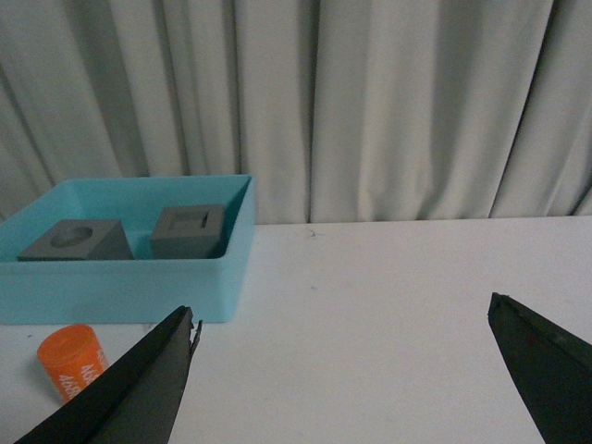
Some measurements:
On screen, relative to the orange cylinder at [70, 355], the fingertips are higher.
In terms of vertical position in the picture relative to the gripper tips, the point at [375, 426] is further down.
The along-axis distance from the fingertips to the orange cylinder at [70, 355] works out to 15.1 centimetres.
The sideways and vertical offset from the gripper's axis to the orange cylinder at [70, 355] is 21.3 centimetres left and 19.8 centimetres down.
